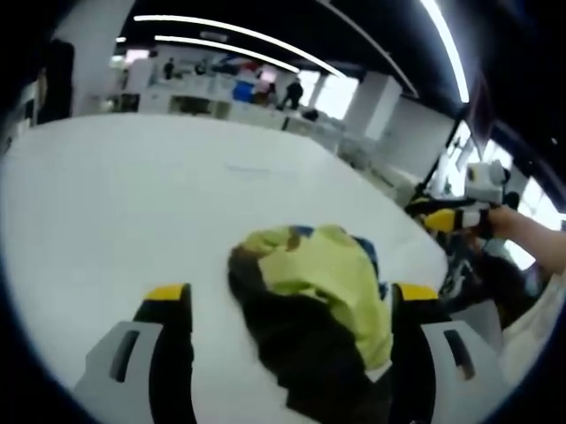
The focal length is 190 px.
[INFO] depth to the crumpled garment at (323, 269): 0.23 m
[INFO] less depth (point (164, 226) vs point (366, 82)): point (164, 226)
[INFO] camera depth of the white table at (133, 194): 0.27 m
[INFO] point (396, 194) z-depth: 2.09 m
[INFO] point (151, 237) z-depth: 0.23 m
